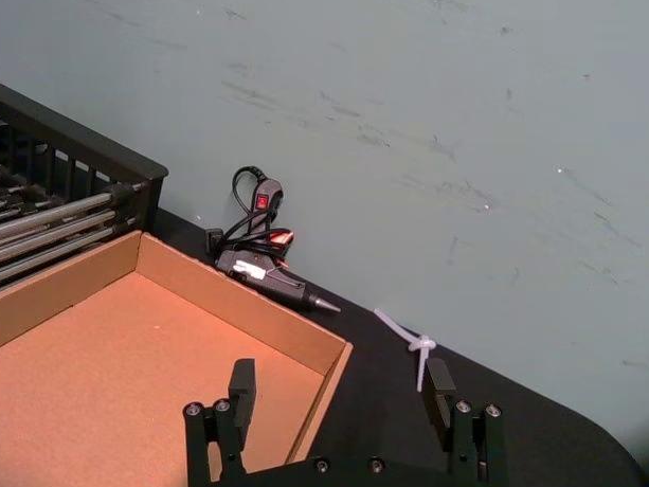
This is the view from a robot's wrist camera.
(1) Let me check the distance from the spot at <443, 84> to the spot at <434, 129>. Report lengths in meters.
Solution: 0.037 m.
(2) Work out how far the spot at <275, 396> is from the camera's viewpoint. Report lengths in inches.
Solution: 11.9 in.
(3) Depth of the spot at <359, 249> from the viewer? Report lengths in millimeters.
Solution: 418 mm.
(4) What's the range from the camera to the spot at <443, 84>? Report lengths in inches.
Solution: 13.4 in.
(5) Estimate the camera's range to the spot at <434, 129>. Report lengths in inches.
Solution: 14.0 in.
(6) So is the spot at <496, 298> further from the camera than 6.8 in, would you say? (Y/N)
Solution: Y.
